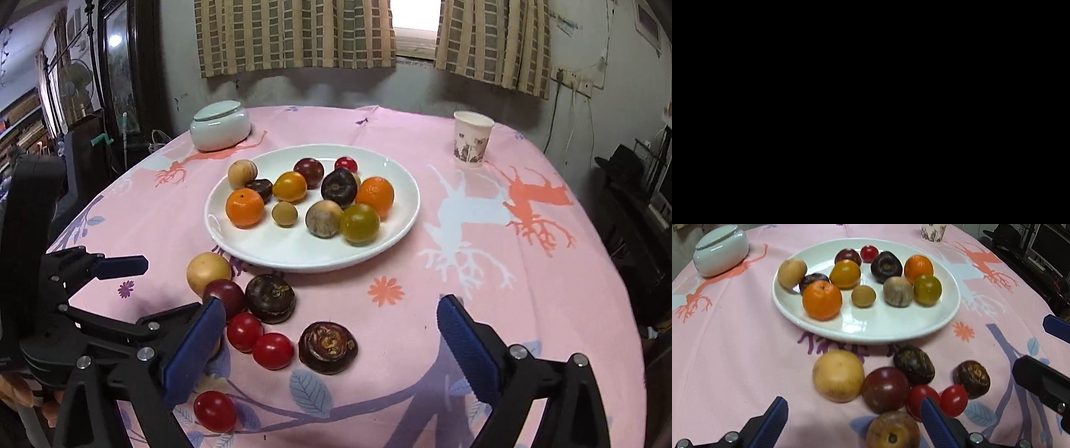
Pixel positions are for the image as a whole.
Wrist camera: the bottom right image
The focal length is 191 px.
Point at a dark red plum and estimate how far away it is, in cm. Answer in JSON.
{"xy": [885, 389], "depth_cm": 14.1}
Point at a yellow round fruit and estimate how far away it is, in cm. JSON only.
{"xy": [838, 375], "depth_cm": 15.1}
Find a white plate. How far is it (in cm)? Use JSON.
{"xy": [943, 323], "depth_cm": 17.7}
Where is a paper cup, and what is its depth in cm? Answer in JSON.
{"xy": [935, 225], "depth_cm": 35.0}
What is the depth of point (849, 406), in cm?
16.4
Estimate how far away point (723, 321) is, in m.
0.223
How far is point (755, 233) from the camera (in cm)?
43.9
